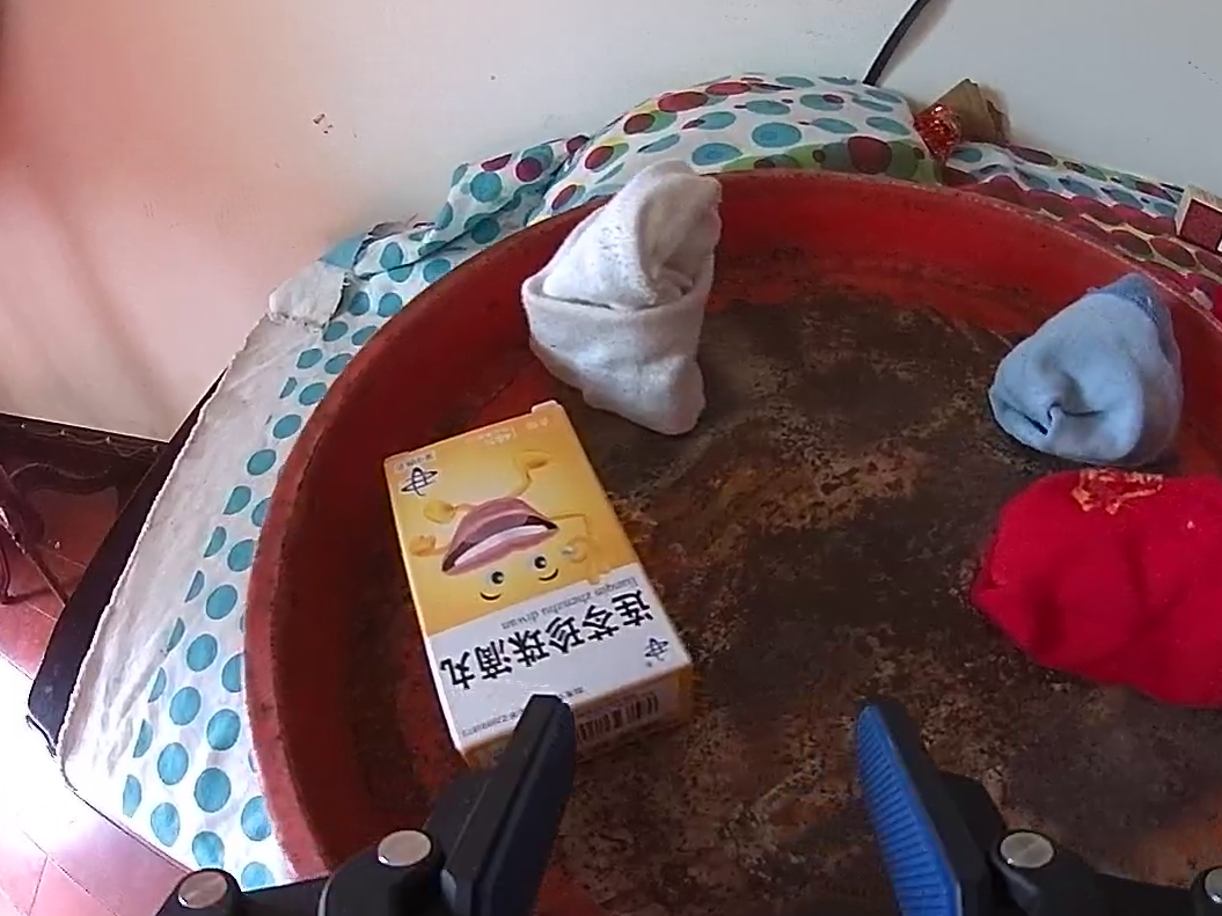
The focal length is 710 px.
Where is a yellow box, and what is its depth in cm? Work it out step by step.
Location: (528, 586)
Opposite edges: (422, 628), (635, 554)
Apparent span = sqrt((635 - 422)^2 + (628 - 554)^2) = 225 px
True span ≈ 5.0 cm
Distance = focal length * true span / apparent span = 710 * 5.0 / 225 = 15.8 cm
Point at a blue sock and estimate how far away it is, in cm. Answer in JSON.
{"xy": [1095, 387], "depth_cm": 18.5}
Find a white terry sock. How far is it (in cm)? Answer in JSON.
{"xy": [619, 303], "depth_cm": 17.8}
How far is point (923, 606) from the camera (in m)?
0.18
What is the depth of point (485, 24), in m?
0.40
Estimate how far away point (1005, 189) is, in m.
0.33
